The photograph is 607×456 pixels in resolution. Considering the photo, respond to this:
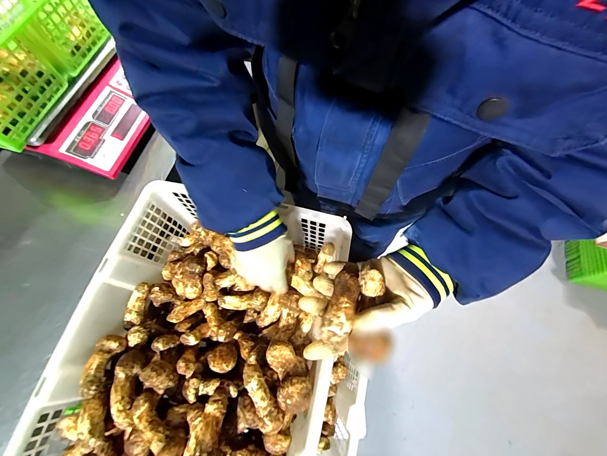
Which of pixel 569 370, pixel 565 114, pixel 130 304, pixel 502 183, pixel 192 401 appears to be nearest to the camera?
pixel 565 114

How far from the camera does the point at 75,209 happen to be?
48.0cm

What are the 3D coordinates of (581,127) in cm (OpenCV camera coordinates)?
(15.0, -5.4, 14.1)

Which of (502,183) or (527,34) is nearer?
(527,34)

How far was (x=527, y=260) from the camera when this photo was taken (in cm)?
24.5

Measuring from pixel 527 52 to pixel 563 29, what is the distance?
0.013m

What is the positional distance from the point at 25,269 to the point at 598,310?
1.856 metres

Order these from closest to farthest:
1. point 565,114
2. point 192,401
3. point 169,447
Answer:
point 565,114, point 169,447, point 192,401

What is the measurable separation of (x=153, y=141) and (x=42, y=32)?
0.203 m

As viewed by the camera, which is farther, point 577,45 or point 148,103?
point 148,103

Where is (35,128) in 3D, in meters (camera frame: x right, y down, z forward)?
(-0.425, -0.157, 0.417)

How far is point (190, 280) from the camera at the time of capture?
1.456 feet

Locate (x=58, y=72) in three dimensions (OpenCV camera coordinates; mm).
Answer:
(-403, -255, 432)

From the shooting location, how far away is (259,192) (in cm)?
30.2

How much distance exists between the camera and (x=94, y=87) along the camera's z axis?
1.584ft

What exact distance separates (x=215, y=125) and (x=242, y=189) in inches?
3.05

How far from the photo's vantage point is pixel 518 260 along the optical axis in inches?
9.73

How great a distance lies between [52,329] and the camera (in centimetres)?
39.8

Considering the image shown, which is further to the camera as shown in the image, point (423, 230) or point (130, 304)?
point (130, 304)

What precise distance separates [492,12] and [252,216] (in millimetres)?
250

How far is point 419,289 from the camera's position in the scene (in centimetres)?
27.4

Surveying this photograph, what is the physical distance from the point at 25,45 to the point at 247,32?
1.406ft

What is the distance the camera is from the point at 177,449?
1.077ft
